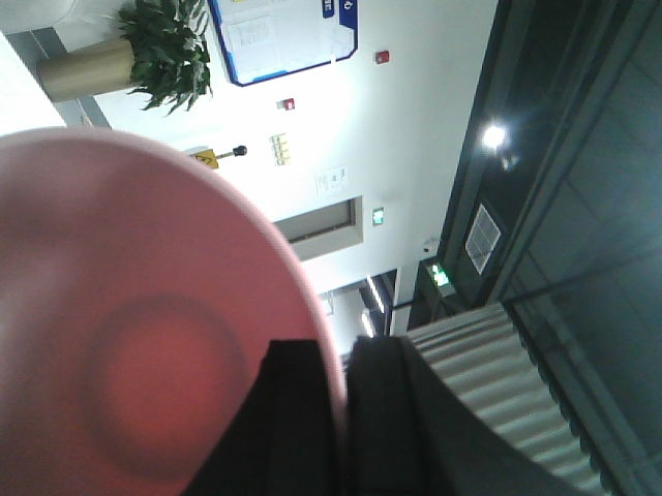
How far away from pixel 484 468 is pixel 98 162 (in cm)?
10.1

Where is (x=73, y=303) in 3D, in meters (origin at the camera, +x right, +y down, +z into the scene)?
(-0.077, 0.020, 0.155)

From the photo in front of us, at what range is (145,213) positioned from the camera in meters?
0.136

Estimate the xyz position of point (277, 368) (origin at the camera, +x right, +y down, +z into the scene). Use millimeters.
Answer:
(-10, 26, 98)

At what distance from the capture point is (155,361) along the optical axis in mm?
158

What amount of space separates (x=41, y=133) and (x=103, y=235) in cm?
3.8

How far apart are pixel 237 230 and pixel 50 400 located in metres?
0.083

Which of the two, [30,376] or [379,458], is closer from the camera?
[379,458]

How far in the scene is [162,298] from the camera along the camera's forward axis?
0.509 ft

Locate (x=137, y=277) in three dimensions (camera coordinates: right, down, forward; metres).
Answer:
(-0.057, 0.012, 0.153)

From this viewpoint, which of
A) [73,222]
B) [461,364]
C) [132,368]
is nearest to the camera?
[73,222]

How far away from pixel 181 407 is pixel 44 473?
0.042 meters

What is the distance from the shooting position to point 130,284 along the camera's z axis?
0.505 feet

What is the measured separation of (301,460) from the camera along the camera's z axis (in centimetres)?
7.4

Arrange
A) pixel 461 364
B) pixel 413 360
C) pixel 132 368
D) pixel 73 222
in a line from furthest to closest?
pixel 461 364, pixel 132 368, pixel 73 222, pixel 413 360

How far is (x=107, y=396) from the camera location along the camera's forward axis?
15.9cm

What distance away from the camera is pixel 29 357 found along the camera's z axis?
15.4 centimetres

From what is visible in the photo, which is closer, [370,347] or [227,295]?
[370,347]

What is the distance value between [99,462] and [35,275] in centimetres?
6.0

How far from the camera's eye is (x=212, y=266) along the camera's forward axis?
146mm

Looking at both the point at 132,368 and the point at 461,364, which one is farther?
the point at 461,364

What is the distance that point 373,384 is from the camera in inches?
3.58
